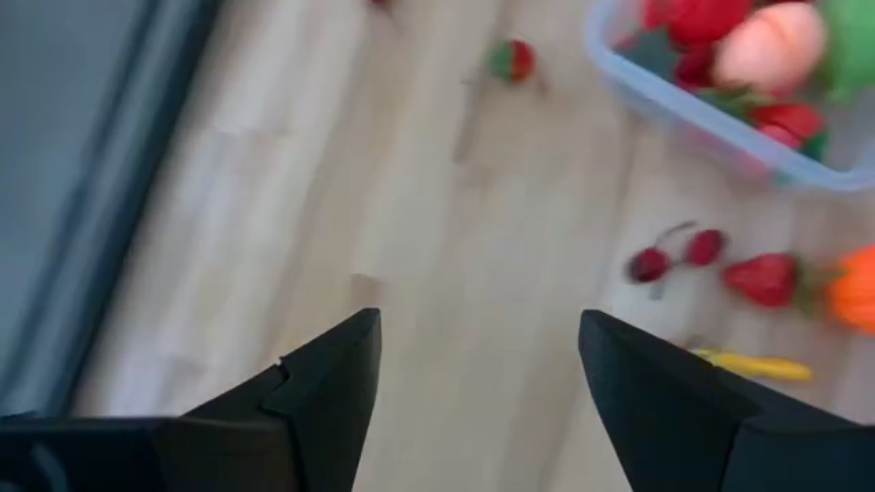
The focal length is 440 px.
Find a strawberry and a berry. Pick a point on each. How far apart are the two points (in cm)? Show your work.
Strawberry: at (763, 278), depth ~ 24.8 cm
Berry: at (706, 245), depth ~ 26.5 cm
Difference across the image ~ 3.0 cm
Depth difference = 26.5 - 24.8 = 1.7 cm
Straight-line distance = sqrt(difference across the image**2 + depth difference**2) = sqrt(3.0**2 + 1.7**2) = 3.4 cm
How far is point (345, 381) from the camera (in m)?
0.078
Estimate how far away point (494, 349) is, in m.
0.292
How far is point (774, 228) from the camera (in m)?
0.272
